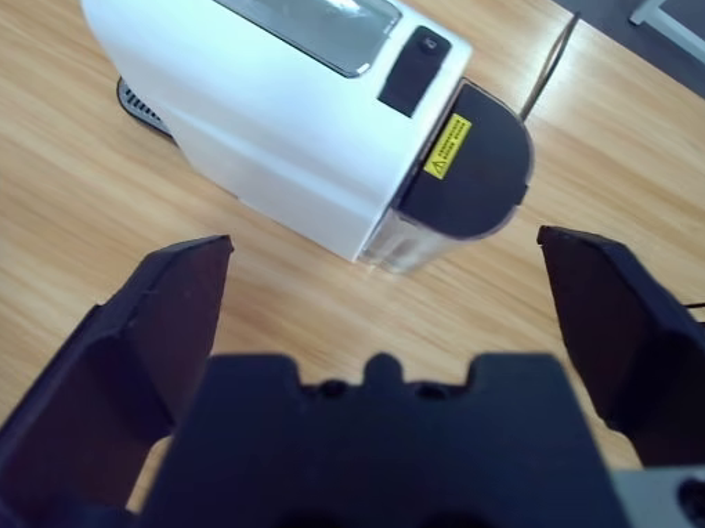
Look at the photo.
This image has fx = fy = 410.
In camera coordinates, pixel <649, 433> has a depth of 3in.
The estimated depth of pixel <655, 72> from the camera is 19in.
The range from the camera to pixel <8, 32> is 16in.
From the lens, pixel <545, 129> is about 18in away.
